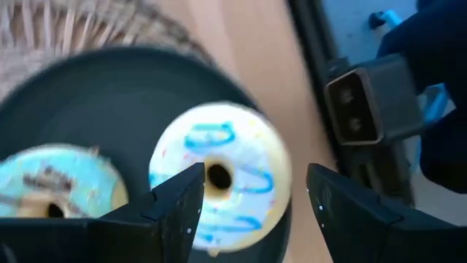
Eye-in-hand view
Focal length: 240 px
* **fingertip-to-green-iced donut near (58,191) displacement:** 98 mm left, then 11 mm down, then 2 mm forward
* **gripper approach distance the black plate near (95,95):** 52 mm
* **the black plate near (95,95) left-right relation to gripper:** Left
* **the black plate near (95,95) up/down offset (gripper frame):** 28 mm up
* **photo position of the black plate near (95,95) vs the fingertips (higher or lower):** Higher
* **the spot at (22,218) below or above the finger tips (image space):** Below
